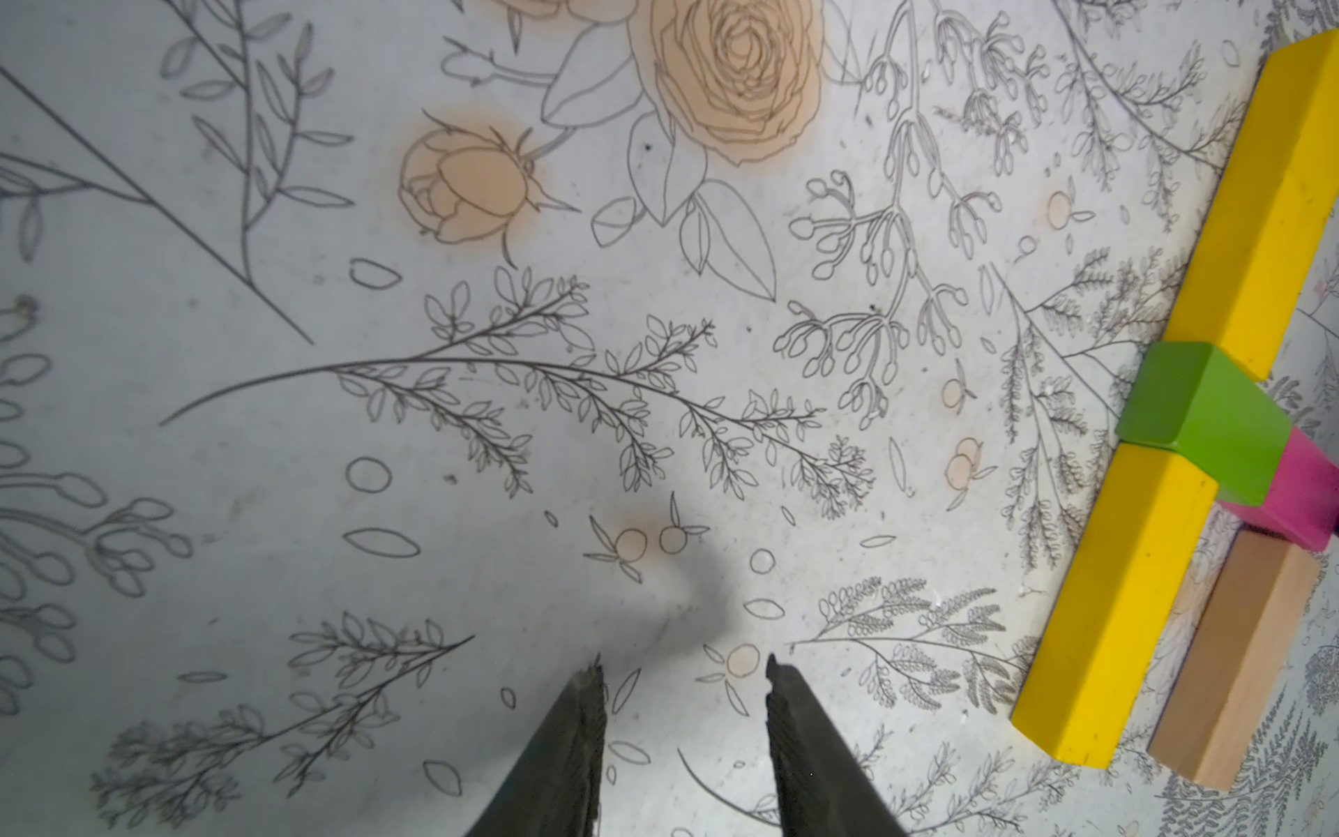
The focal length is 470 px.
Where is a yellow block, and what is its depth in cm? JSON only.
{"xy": [1155, 501], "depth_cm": 13.5}
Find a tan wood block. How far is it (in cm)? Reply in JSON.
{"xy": [1211, 765], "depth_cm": 17.3}
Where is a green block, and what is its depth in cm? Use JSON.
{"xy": [1197, 411], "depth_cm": 13.4}
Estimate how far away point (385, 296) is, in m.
0.075
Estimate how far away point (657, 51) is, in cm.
8.4
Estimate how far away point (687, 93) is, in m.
0.087
